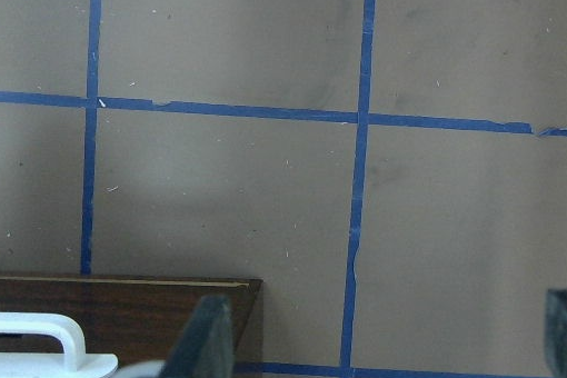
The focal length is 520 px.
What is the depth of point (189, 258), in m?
0.47
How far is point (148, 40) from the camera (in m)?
0.46
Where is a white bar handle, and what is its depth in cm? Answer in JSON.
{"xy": [58, 326], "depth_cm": 30.8}
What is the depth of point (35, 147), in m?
0.46
